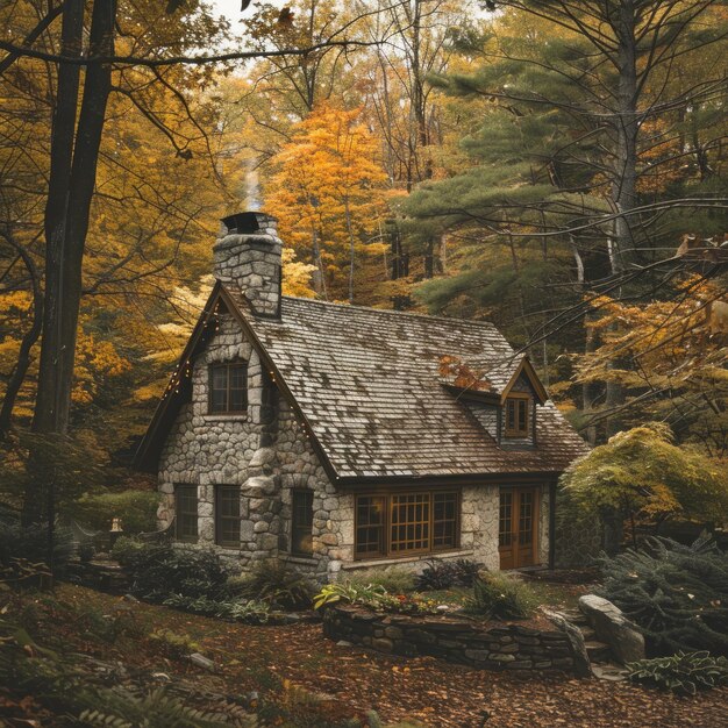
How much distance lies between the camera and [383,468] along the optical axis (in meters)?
14.1

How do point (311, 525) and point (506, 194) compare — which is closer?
point (311, 525)

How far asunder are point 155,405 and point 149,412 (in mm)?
847

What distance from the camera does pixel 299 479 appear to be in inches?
569

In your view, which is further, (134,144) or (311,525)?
(134,144)

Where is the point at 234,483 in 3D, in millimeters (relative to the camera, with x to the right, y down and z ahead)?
(-2654, 2440, 15469)

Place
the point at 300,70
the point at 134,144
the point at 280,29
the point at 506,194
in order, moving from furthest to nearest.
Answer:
the point at 300,70, the point at 134,144, the point at 506,194, the point at 280,29

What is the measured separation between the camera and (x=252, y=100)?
30.7 meters

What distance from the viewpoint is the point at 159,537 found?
53.8ft

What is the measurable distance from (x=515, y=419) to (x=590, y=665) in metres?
7.68

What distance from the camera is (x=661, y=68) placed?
68.4 feet

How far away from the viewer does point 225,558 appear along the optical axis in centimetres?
1531

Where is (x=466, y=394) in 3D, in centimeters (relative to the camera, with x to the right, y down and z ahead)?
(235, 70, 1725)

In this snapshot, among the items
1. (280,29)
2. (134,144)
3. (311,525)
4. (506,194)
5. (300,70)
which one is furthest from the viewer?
(300,70)

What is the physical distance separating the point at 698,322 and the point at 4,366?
16.2m

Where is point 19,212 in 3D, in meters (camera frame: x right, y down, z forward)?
(-6.68, -2.94, 14.65)

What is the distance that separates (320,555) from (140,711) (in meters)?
9.23

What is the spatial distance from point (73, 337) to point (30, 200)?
533 centimetres

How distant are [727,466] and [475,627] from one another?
19.5 feet

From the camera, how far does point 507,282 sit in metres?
23.9

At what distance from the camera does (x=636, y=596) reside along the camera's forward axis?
11.0 meters

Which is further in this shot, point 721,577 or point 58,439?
point 721,577

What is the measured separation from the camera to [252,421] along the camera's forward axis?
15.1m
